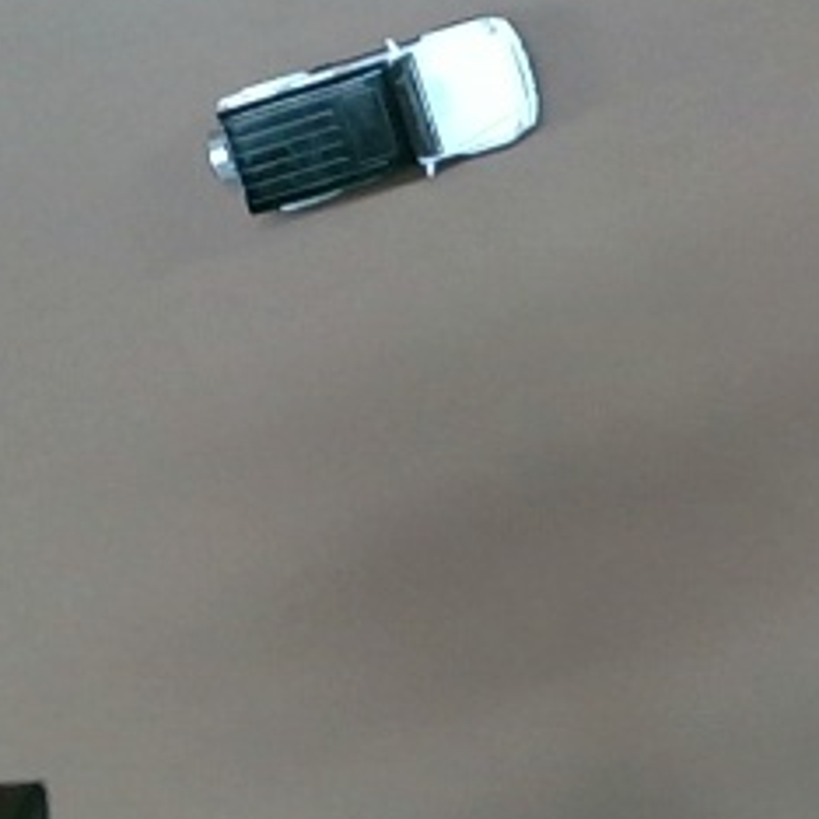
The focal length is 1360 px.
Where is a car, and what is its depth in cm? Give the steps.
Position in the image: (313, 134)
Endpoints: (211, 169), (529, 71)
Span in the image = √((529 − 211)² + (169 − 71)²) = 333 px
True span ≈ 13.4 cm
Depth = focal length × true span / span in the image = 1360 × 13.4 / 333 = 54.7 cm
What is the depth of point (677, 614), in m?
0.622
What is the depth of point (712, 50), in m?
0.569
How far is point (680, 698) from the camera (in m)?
0.631
